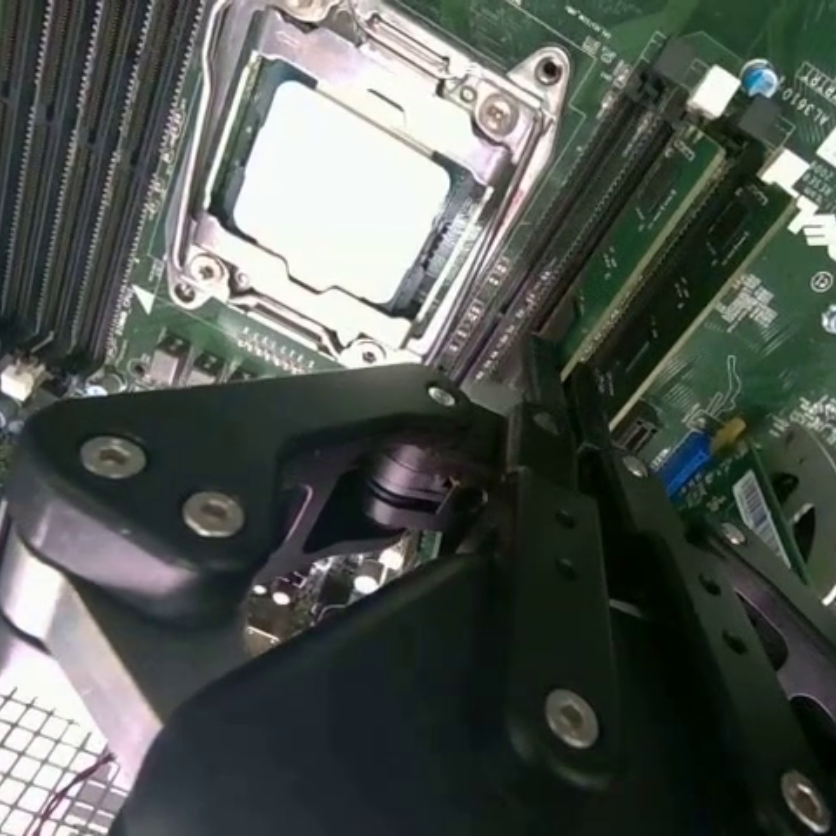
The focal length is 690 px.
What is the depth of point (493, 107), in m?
0.15
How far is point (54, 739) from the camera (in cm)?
19.6
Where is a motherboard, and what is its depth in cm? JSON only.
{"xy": [774, 213], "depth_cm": 13.5}
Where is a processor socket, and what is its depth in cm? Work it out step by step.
Position in the image: (364, 164)
Opposite edges: (190, 138), (513, 223)
Apparent size = sqrt((513 - 190)^2 + (223 - 138)^2) = 334 px
True size ≈ 7.8 cm
Distance from the camera = focal length * true size / apparent size = 690 * 7.8 / 334 = 16.1 cm
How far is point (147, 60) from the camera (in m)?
0.15
